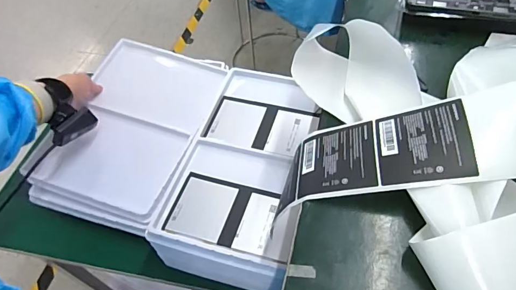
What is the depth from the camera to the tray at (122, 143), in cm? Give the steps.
Edges: (173, 52), (86, 204)
Real size parallel to the image plane ≈ 30.3 cm
Size in the image = √((173 - 86)² + (204 - 52)²) = 175 px
Focal length ≈ 380 px
Distance from the camera = focal length · real size / size in the image = 380 · 30.3 / 175 = 65.8 cm
